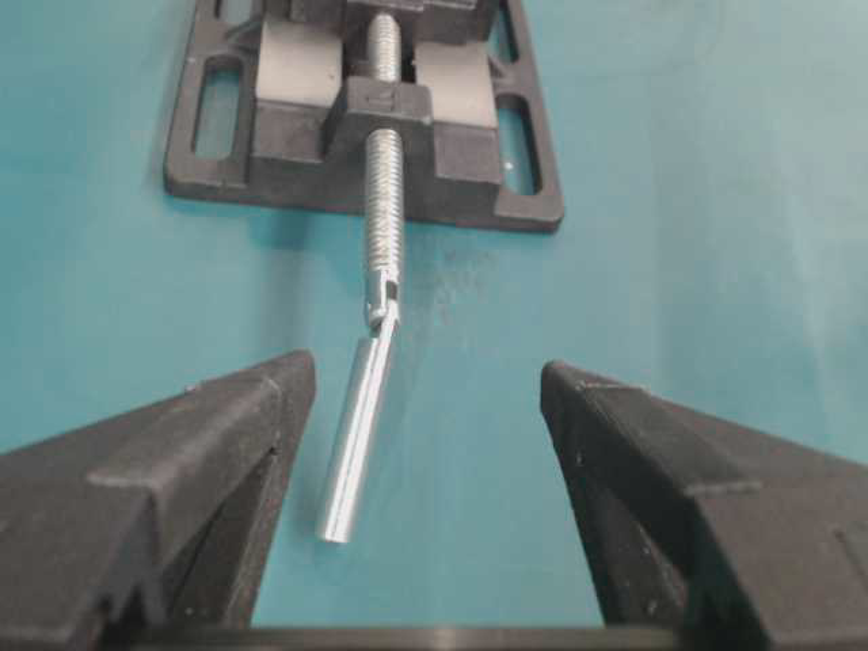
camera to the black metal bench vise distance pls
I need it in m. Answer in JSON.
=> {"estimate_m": 0.344}
